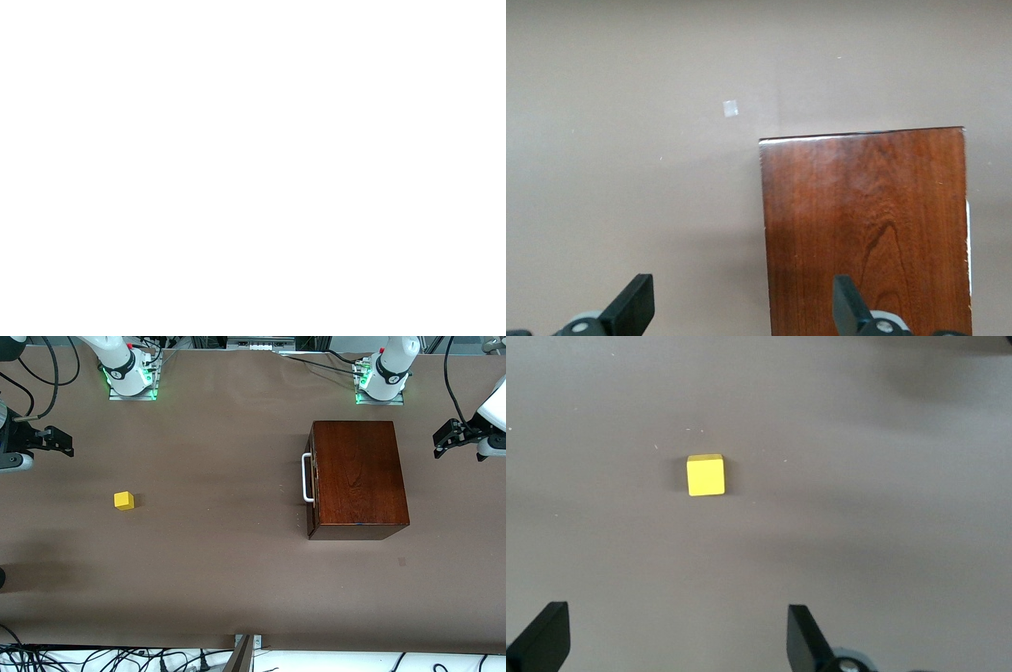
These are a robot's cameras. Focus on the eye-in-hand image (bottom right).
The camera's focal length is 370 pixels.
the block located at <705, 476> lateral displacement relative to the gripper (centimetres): right: 1.1
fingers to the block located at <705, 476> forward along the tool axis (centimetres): 34.9
